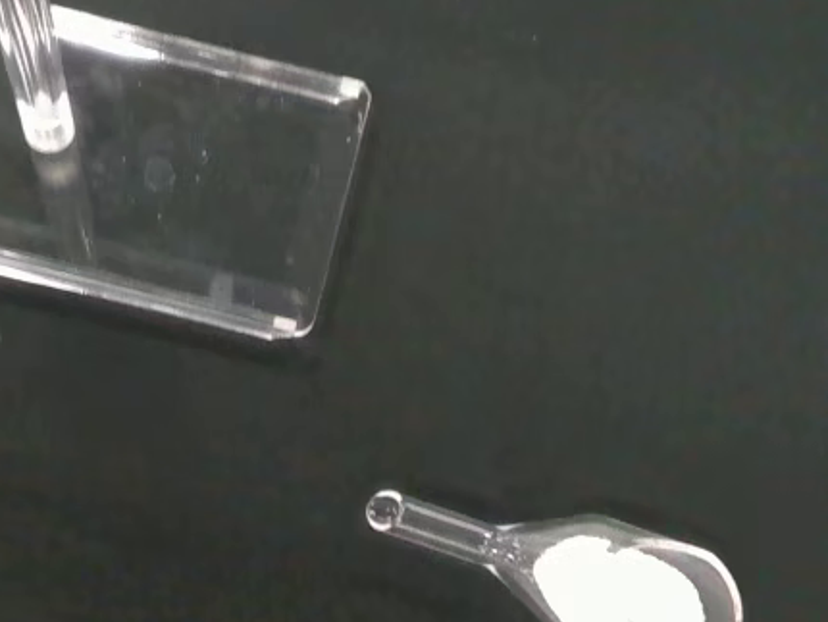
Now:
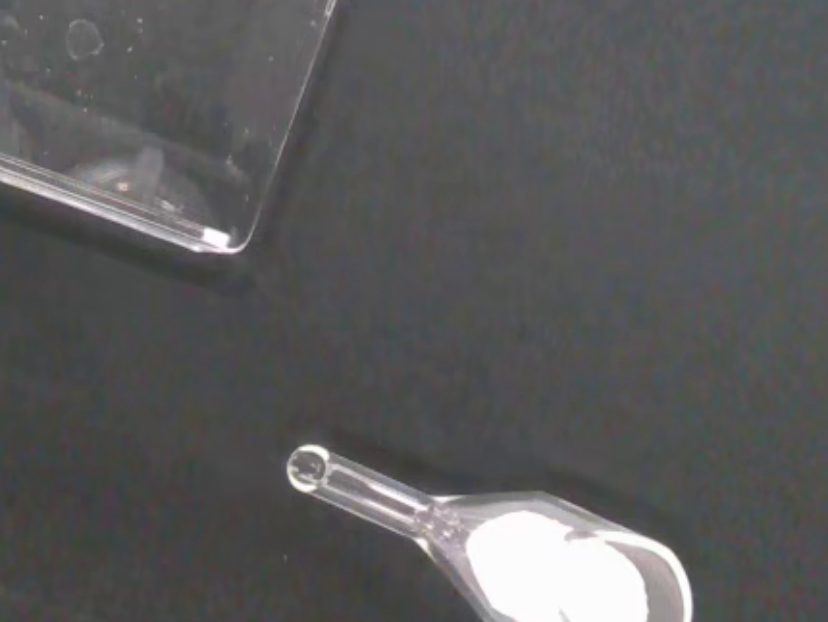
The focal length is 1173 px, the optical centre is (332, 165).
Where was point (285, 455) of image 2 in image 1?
[364, 501]
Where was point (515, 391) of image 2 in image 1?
[559, 435]
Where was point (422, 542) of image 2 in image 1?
[491, 566]
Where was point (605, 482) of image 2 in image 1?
[650, 508]
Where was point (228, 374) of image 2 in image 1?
[306, 441]
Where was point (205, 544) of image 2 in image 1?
[301, 589]
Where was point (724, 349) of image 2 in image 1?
[743, 382]
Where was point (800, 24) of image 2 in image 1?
[771, 98]
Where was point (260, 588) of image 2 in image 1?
out of view
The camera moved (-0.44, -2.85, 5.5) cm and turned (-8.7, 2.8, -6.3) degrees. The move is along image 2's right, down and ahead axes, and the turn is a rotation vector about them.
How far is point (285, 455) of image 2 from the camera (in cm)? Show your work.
Match in image 1: (364, 501)
Lens distortion: small
Corrected for the turn = (364, 501) rotated by (8.7, -2.8, 6.3) degrees = (280, 314)
Disparity in y = 314 - 455 = -141 px
Pixels from centre = 314 - 165 = 149 px
Depth = (focal length · move down - pixels from centre · move ahead) / disparity = (1173 · (-2.85) - 149 · 5.5) / (-141) = (-3343.05 - 819.5) / (-141) = -4162.55 / (-141) = 29.5 cm
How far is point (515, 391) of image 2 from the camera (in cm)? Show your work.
Match in image 1: (559, 435)
Lens distortion: small
Corrected for the turn = (559, 435) rotated by (8.7, -2.8, 6.3) degrees = (475, 271)
Disparity in y = 271 - 391 = -120 px
Pixels from centre = 271 - 165 = 106 px
Depth = (focal length · move down - pixels from centre · move ahead) / disparity = (1173 · (-2.85) - 106 · 5.5) / (-120) = (-3343.05 - 583) / (-120) = -3926.05 / (-120) = 32.7 cm
